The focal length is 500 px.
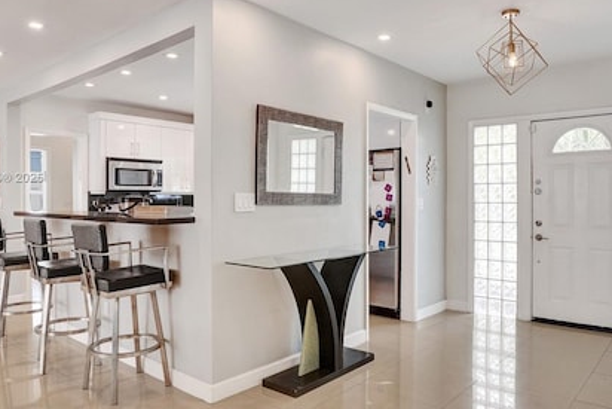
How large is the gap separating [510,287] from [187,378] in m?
3.47

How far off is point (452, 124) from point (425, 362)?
9.25 feet

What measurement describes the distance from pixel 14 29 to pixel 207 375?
297 centimetres

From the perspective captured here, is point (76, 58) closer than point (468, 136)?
Yes

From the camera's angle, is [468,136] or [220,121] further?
[468,136]

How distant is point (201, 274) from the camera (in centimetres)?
323

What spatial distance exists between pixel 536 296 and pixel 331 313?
2.63 meters

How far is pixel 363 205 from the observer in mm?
4437

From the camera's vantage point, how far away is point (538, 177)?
16.4 feet

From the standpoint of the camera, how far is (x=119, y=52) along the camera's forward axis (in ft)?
13.0

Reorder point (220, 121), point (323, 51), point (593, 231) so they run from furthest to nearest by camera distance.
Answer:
1. point (593, 231)
2. point (323, 51)
3. point (220, 121)

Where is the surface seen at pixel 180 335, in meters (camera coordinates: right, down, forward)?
(-0.82, 0.86, 3.41)

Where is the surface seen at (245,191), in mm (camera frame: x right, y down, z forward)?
(-395, -92, 3365)

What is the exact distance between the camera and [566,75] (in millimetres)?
4797

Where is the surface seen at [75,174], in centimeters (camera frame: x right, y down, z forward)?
(-315, -42, 703)

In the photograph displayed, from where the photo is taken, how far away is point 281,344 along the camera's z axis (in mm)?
3670

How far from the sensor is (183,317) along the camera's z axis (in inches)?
133

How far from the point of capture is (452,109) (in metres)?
5.60

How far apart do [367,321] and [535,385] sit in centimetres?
150

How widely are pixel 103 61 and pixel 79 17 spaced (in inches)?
22.5

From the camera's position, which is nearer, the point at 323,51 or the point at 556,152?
the point at 323,51

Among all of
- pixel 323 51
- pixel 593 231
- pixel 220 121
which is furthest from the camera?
pixel 593 231

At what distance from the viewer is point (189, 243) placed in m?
3.32
